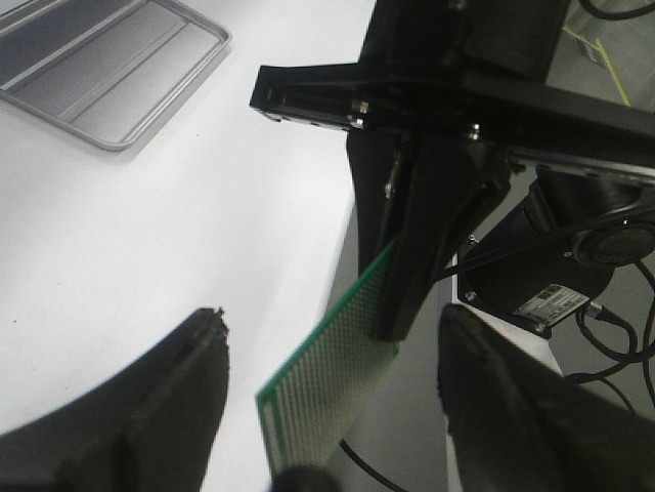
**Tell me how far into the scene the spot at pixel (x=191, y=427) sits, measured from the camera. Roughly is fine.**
9 cm

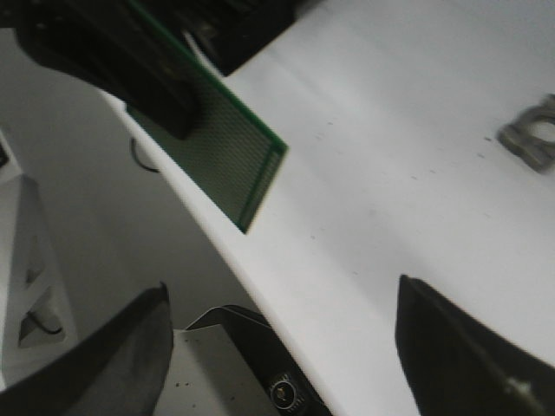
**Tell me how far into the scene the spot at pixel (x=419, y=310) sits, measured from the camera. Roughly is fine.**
10 cm

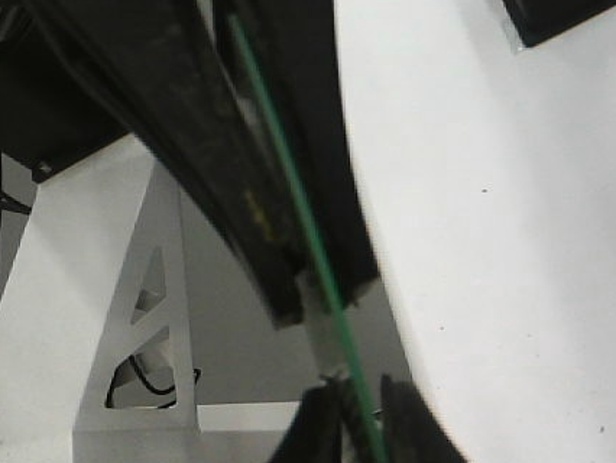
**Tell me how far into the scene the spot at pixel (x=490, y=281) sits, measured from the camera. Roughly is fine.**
31 cm

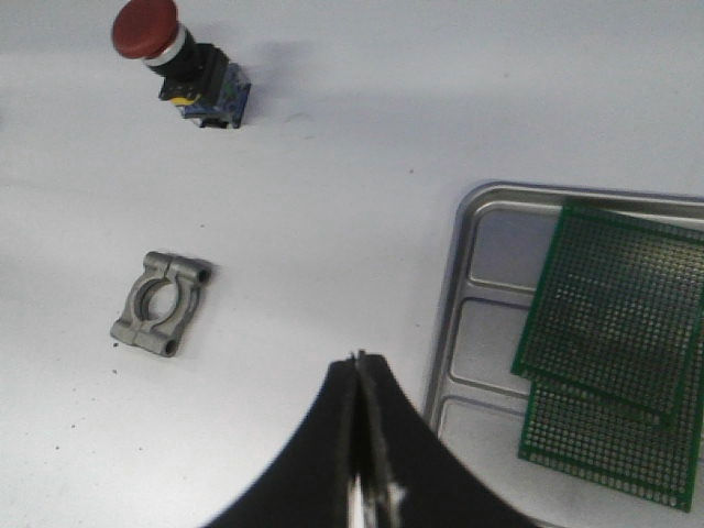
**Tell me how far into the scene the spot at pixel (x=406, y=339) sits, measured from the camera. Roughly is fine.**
25 cm

